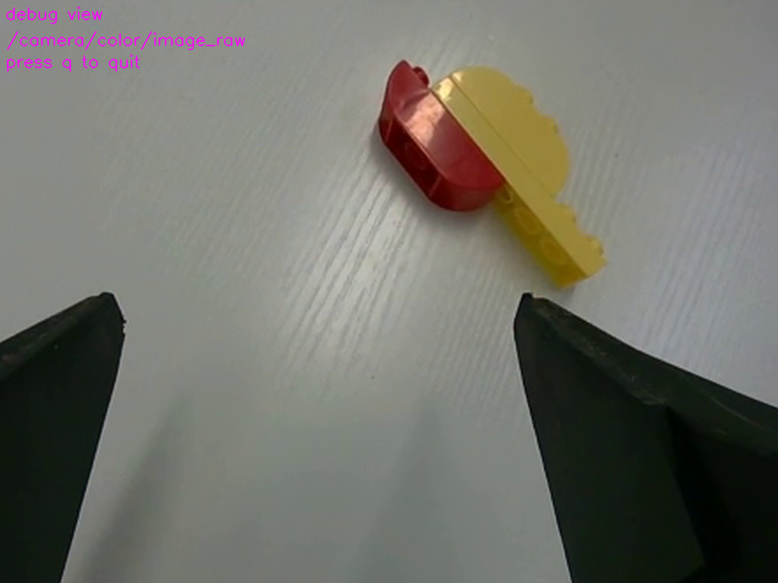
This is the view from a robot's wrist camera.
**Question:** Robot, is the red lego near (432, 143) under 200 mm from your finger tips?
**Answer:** Yes

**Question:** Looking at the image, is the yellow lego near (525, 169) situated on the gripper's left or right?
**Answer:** right

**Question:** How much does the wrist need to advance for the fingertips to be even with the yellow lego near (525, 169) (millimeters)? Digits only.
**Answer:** 104

